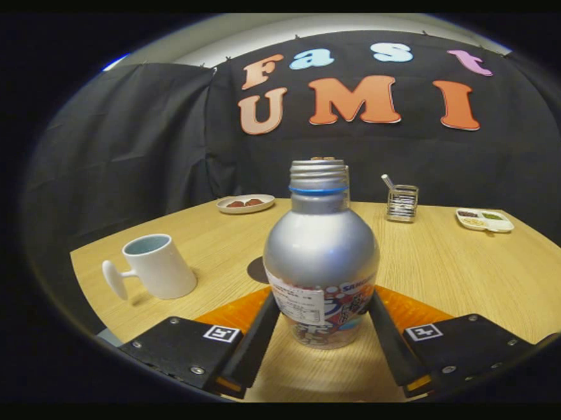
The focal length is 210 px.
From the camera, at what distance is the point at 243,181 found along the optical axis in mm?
1121

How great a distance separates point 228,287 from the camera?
0.266m

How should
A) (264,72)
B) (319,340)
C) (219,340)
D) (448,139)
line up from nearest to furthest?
(219,340) → (319,340) → (448,139) → (264,72)

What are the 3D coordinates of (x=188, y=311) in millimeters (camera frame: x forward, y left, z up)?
(210, 120, -138)

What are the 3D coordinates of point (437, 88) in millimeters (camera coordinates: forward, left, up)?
(483, -554, 548)

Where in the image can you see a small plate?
[245,203]

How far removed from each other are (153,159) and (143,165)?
6.5 centimetres

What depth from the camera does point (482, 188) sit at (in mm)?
523

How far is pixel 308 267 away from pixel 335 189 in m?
0.043

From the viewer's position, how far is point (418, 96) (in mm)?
542

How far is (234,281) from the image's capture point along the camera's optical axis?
0.922ft

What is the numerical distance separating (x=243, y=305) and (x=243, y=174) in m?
1.044

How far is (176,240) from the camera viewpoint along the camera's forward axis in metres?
0.470

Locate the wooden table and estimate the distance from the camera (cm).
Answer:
(478, 272), 19.5 cm

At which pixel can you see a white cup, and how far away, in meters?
[158,265], 0.218 meters

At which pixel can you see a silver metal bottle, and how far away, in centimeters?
[322, 252], 9.1 centimeters

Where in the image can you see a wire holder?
(402,202)

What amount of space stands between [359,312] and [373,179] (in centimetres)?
76.3

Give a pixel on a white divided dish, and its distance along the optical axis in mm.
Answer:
[484, 220], 351 mm

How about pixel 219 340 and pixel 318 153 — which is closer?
pixel 219 340

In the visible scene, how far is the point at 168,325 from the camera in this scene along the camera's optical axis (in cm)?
7.8

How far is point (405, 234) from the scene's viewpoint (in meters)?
0.382

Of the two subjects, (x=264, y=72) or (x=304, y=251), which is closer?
(x=304, y=251)
